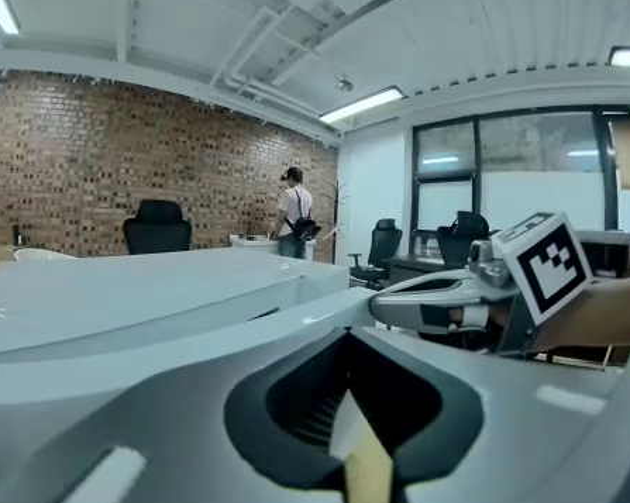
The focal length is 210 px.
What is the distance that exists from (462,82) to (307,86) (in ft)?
6.539

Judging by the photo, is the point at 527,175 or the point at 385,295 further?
the point at 527,175

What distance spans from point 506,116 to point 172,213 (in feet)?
12.086

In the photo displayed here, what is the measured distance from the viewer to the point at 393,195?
9.399ft

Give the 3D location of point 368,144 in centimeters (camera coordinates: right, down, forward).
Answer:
(82.9, -174.0, 309.8)

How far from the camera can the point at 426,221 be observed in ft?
8.864

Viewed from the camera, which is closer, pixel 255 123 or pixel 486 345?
pixel 486 345

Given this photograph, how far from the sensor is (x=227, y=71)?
1.975m

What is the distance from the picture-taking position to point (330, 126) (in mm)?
3308

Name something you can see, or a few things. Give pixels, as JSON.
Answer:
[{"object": "white door", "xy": [117, 293]}]

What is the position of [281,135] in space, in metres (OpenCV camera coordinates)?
(-0.544, -1.682, 2.890)

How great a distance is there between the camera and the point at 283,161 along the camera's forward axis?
2988 millimetres

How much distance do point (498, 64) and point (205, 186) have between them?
361.7cm

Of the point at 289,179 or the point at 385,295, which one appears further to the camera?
the point at 289,179

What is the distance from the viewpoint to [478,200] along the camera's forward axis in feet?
6.876

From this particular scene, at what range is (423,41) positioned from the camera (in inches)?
50.56

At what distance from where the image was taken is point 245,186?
271.9 cm

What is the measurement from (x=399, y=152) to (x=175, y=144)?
2.914m
